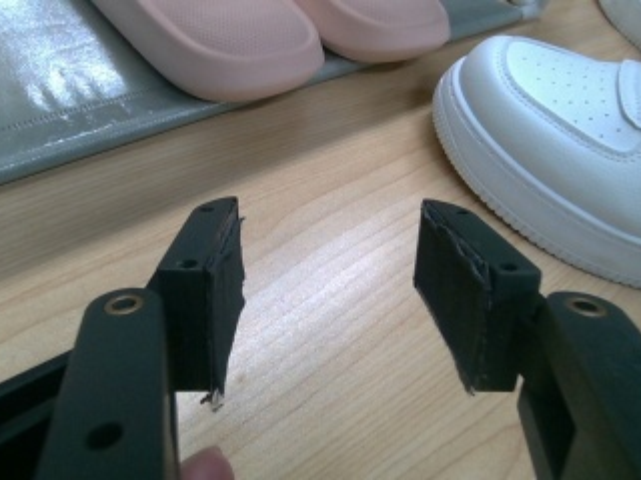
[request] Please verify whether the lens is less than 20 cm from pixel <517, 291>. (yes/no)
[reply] Yes.
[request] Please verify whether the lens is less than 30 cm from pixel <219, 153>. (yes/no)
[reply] Yes.
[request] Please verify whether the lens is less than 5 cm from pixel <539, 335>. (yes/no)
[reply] No.
